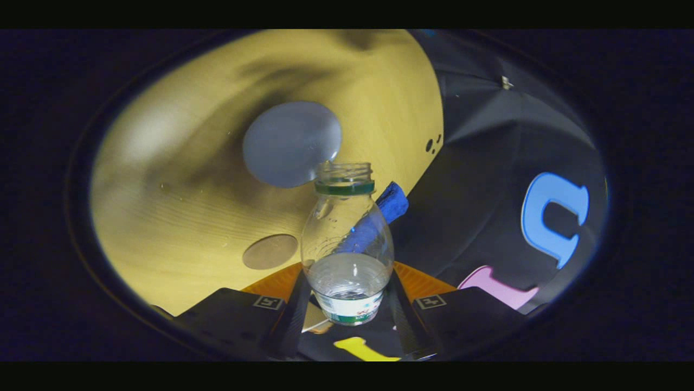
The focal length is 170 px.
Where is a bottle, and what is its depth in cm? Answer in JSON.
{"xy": [345, 237], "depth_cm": 9.6}
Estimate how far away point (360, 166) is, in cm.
9.4
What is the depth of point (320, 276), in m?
0.102
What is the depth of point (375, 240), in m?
0.100
